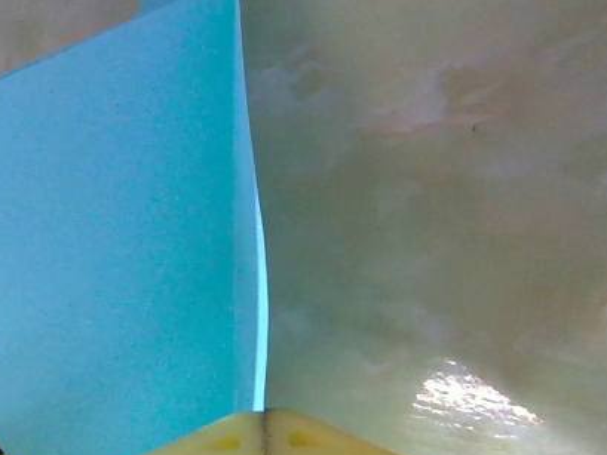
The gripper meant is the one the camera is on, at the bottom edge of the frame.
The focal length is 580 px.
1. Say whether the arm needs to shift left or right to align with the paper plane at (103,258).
left
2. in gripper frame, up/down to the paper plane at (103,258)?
up: 21 mm
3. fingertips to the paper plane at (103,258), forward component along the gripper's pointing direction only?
22 mm
